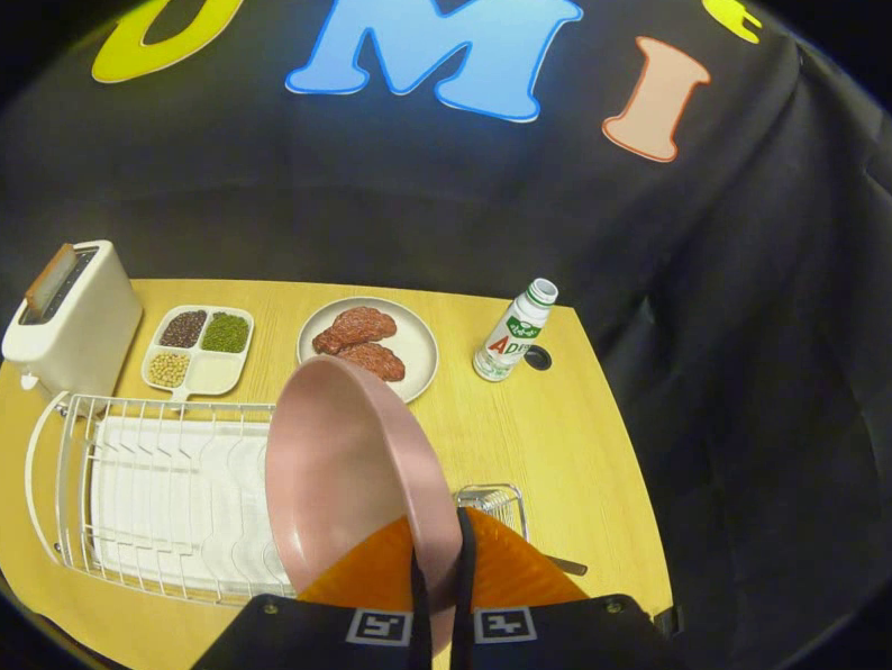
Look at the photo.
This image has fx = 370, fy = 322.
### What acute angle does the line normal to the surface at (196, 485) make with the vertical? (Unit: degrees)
2°

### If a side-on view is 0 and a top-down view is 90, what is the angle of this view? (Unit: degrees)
47°

